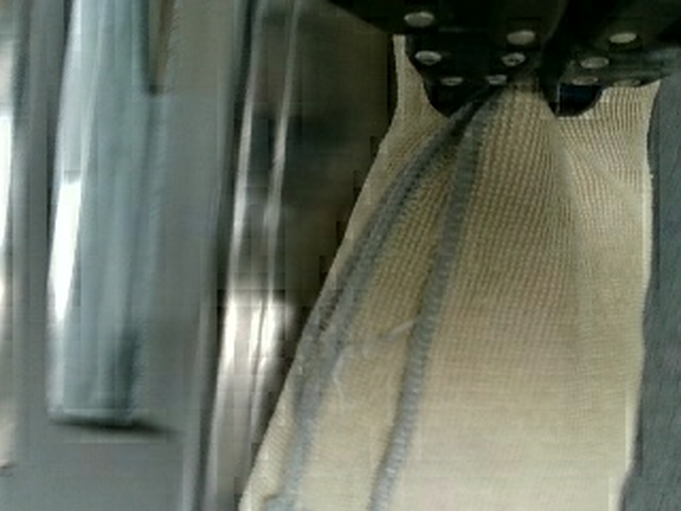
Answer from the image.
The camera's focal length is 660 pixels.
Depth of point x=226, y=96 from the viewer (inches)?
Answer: Maybe 8 inches.
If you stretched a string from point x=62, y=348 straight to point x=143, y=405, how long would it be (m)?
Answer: roughly 0.03 meters
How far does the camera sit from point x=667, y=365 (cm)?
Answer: 38 centimeters from the camera.
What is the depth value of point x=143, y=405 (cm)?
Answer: Roughly 19 centimeters from the viewpoint.
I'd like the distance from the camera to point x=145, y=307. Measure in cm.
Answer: It's 20 centimeters away.
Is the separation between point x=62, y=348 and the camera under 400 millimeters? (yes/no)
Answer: yes
